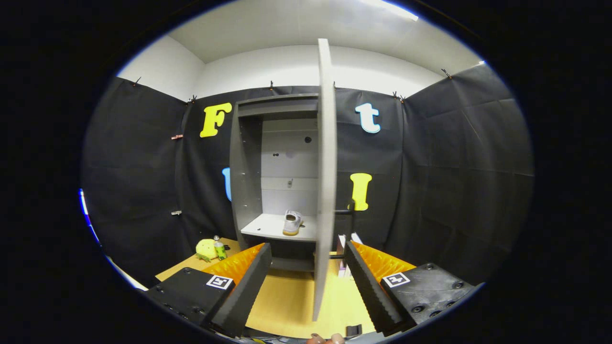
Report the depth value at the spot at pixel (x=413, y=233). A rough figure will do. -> 84 cm
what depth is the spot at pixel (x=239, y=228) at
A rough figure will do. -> 57 cm
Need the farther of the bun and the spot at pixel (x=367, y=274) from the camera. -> Not in the image
